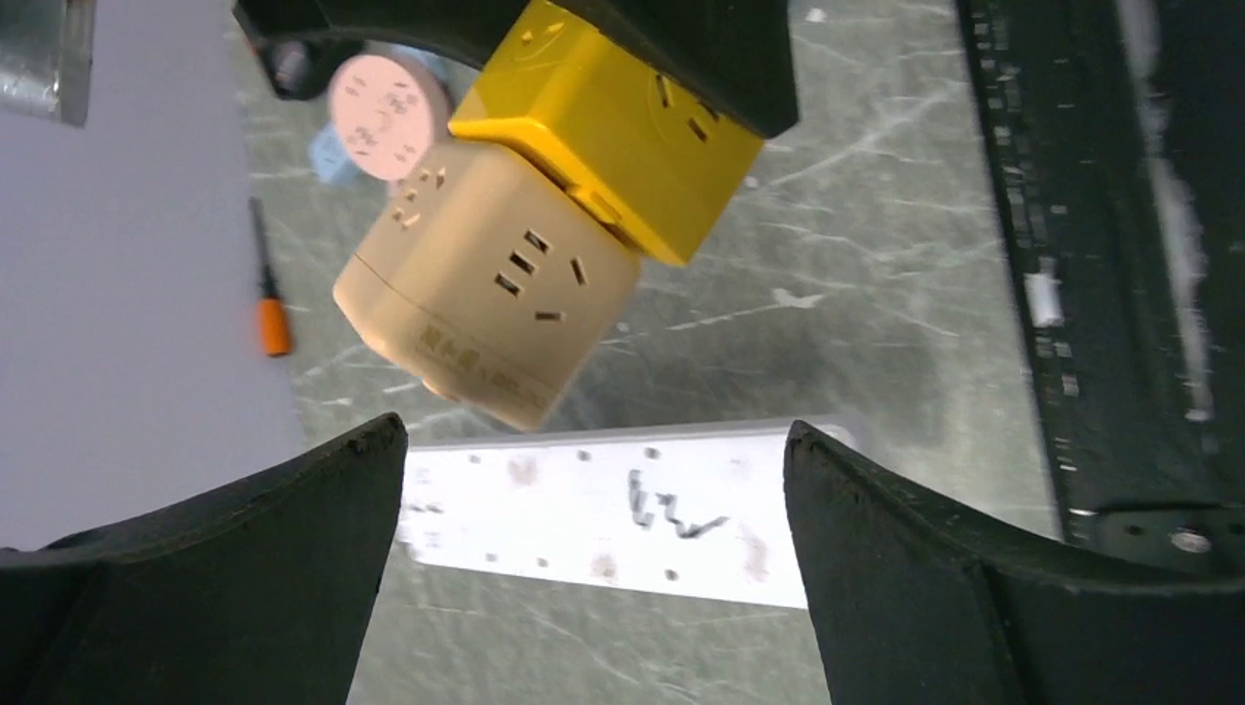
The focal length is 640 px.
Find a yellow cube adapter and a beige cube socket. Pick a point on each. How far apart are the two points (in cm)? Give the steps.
Yellow cube adapter: at (651, 157), depth ≈ 15.3 cm
Beige cube socket: at (482, 293), depth ≈ 15.0 cm
Offset across the image ≈ 5.2 cm
Depth offset = 15.3 - 15.0 = 0.3 cm
Total distance = √(offset across the image² + depth offset²) = √(5.2² + 0.3²) = 5.2 cm
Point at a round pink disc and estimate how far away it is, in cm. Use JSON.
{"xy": [386, 94], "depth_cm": 52.1}
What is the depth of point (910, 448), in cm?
39.1
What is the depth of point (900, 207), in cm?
38.1
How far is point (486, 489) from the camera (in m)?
0.37
